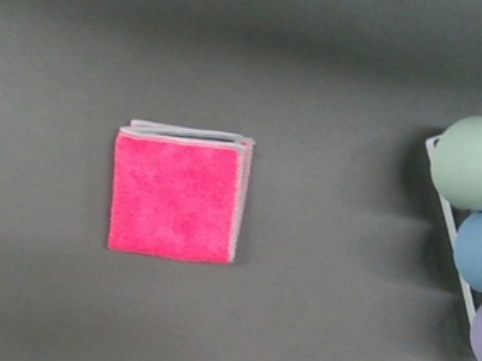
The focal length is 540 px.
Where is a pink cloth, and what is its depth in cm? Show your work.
Pixel: (181, 178)
Edge pixels: (114, 184), (243, 202)
Size in pixels = √((243 - 114)² + (202 - 184)²) = 130 px
True size ≈ 12.2 cm
Depth = focal length · true size / size in pixels = 540 · 12.2 / 130 = 50.7 cm
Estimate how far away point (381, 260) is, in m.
0.523
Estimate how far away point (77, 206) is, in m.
0.529
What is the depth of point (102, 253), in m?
0.536
